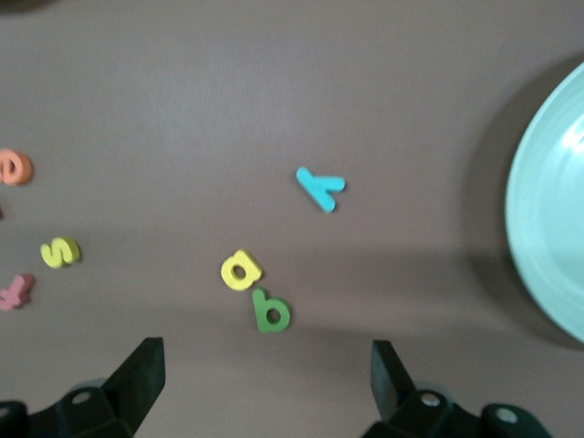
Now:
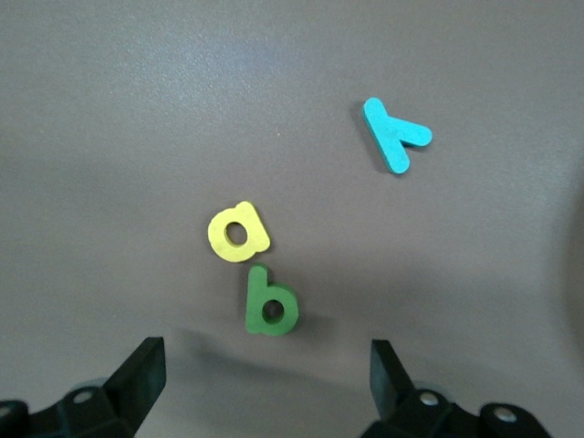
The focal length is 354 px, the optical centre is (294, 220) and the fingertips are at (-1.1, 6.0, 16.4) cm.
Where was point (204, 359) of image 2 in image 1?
[238, 355]
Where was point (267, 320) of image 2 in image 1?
[271, 322]
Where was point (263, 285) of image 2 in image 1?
[263, 300]
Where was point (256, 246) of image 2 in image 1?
[253, 277]
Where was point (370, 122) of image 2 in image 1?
[304, 183]
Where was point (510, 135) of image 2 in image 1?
[397, 170]
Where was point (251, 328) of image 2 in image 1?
[262, 329]
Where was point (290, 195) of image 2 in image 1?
[267, 239]
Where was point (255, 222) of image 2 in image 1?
[248, 262]
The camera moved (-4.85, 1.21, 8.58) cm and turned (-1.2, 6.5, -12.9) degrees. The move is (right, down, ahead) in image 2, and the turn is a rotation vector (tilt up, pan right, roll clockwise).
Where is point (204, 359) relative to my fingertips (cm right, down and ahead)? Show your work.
In image 1: (238, 355)
Lens distortion: small
Without the rotation = (238, 355) rotated by (1.2, -6.5, 12.9) degrees = (168, 330)
Shift in x = 168 - 204 = -36 px
Pixels from centre = 168 - 294 = -126 px
Depth = (focal length · move right - pixels from centre · move ahead) / shift = (354 · (-4.85) - (-126) · 8.58) / (-36) = (-1716.9 - (-1081.08)) / (-36) = -635.82 / (-36) = 17.7 cm
Right of the camera = (x - centre x) · depth / focal length = (204 - 294) · 17.7 / 354 = -4.5 cm
Down from the camera = (y - centre y) · depth / focal length = (359 - 220) · 17.7 / 354 = 6.9 cm
From the fingertips = (right, down, depth) - fingertips = (-4.5, 6.9, 17.7) - (-1.1, 6.0, 16.4) = (-3.4, 0.9, 1.3) cm
Between the fingers? maybe
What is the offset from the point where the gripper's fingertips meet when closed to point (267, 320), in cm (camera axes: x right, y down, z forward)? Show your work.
In image 1: (271, 322)
Lens distortion: small
Without the rotation = (271, 322) rotated by (1.2, -6.5, 12.9) degrees = (209, 303)
Shift in x = 209 - 267 = -58 px
Pixels from centre = 209 - 294 = -85 px
Depth = (focal length · move right - pixels from centre · move ahead) / shift = (354 · (-4.85) - (-85) · 8.58) / (-58) = (-1716.9 - (-729.3)) / (-58) = -987.6 / (-58) = 17.0 cm
Right of the camera = (x - centre x) · depth / focal length = (267 - 294) · 17.0 / 354 = -1.3 cm
Down from the camera = (y - centre y) · depth / focal length = (320 - 220) · 17.0 / 354 = 4.8 cm
From the fingertips = (right, down, depth) - fingertips = (-1.3, 4.8, 17.0) - (-1.1, 6.0, 16.4) = (-0.2, -1.2, 0.6) cm
Between the fingers? maybe
